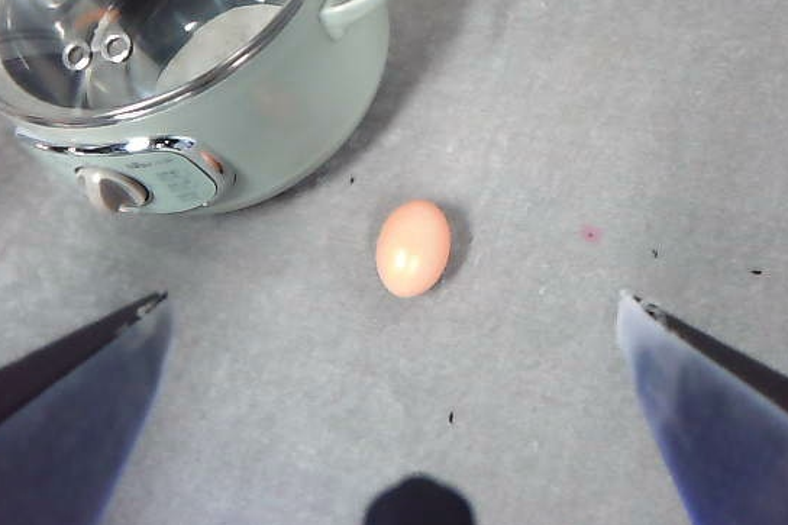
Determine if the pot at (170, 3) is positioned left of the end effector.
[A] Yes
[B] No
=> [A]
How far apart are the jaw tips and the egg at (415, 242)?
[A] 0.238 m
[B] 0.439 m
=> [A]
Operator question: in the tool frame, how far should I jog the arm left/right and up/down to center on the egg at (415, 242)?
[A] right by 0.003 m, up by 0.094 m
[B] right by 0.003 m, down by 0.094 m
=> [B]
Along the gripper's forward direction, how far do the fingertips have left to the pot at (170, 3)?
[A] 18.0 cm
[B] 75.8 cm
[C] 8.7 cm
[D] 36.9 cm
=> [D]
